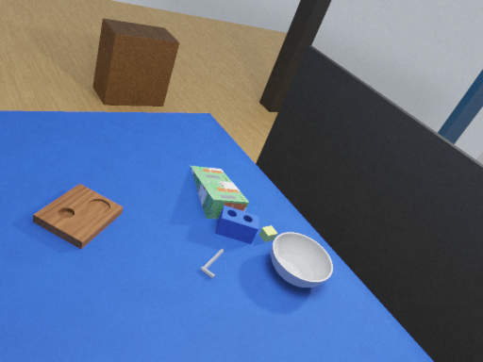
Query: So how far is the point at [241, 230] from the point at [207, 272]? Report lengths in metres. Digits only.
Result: 0.13
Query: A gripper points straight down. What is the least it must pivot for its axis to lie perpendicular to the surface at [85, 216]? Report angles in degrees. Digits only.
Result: 1
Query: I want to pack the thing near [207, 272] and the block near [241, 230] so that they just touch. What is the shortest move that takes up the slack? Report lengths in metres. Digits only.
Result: 0.04
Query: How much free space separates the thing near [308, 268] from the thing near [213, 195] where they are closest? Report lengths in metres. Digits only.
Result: 0.10
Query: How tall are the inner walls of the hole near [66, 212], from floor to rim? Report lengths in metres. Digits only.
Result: 0.01
